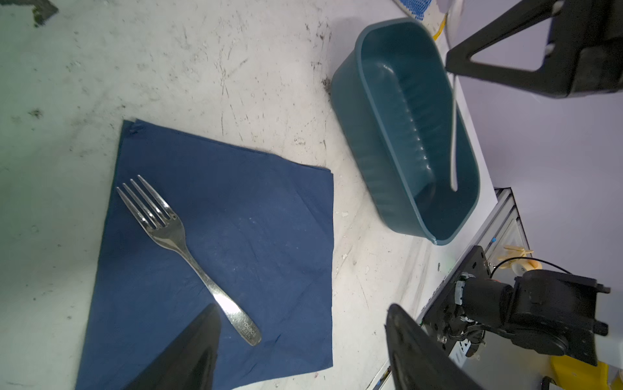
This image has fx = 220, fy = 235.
**Question:** How far is the dark navy paper napkin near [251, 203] from my fingertips? Use cm.
**Answer:** 13.3 cm

**Question:** Is the gap between the fingertips and the fork smaller than 10 cm? Write 1 for yes and 0 for no.
**Answer:** 0

